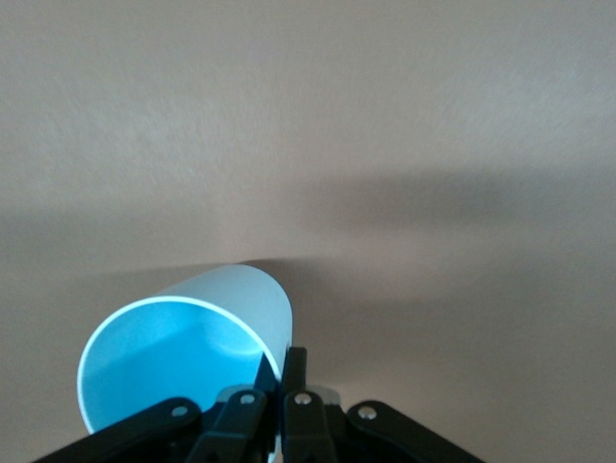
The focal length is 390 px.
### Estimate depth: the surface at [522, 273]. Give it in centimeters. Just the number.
22.2

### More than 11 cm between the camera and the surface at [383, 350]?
yes

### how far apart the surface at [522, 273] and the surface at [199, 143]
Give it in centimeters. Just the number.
19.6

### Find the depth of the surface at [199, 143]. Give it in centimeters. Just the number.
21.1

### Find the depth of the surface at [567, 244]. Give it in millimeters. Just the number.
219

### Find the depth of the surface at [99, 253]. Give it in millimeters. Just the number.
221

